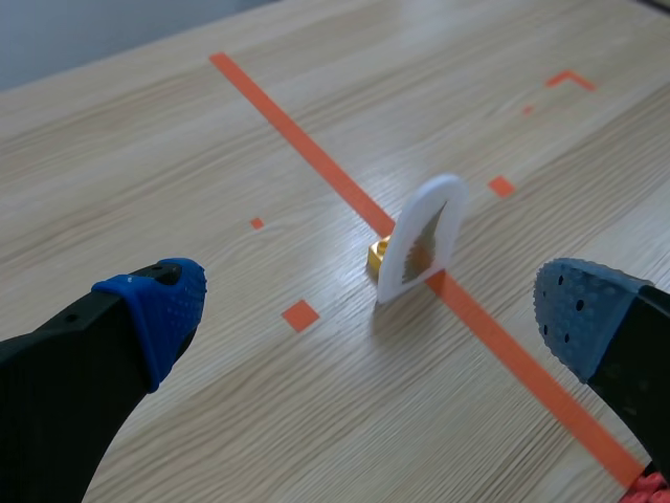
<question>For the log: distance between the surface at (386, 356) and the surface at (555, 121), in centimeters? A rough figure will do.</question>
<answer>31 centimeters</answer>
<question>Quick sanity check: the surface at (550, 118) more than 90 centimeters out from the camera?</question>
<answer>no</answer>
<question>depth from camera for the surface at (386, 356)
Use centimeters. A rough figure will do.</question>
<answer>28 centimeters</answer>
